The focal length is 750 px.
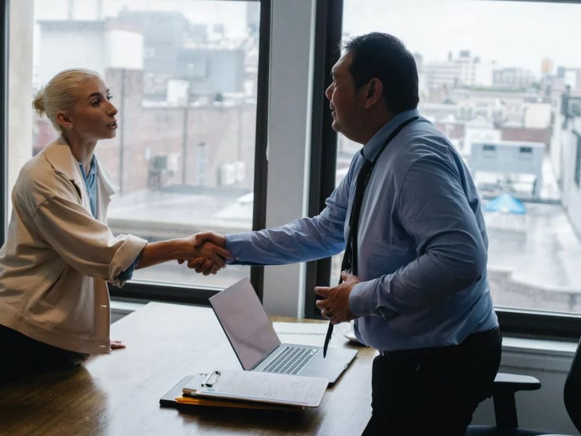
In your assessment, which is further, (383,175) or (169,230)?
(169,230)

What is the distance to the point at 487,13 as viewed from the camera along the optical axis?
300 cm

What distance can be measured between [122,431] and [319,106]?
178 centimetres

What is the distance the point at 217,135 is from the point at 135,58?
0.51 m

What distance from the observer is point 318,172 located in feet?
10.3

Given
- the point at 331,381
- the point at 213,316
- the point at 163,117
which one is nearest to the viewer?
the point at 331,381

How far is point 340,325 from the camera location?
2.83m

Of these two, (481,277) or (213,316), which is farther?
(213,316)

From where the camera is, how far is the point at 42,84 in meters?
3.49

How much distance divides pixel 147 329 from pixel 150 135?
3.60ft

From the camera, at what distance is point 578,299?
3016 mm

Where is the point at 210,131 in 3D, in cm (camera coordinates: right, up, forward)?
(-35, 38, 330)

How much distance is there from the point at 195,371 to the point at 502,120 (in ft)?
5.45

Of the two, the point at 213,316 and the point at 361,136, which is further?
the point at 213,316

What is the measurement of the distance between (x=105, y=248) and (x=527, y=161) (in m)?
1.79

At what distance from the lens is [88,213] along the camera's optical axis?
2068 mm

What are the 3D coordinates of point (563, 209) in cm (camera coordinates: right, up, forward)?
(109, 3, 302)

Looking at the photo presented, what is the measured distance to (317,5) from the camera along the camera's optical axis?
305 centimetres

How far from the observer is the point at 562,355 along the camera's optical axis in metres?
2.86

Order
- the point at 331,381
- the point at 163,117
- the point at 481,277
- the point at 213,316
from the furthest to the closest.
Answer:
the point at 163,117
the point at 213,316
the point at 331,381
the point at 481,277

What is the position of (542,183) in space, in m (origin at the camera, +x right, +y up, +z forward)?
(1.01, 0.14, 3.04)

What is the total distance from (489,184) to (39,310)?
1865mm

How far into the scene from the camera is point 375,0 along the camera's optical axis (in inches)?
121
